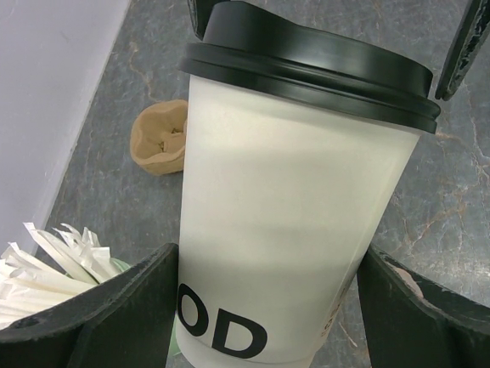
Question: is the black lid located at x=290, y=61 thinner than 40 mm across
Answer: Yep

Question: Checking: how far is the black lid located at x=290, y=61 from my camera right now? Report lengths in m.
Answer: 0.088

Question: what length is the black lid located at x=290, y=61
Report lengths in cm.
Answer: 6.4

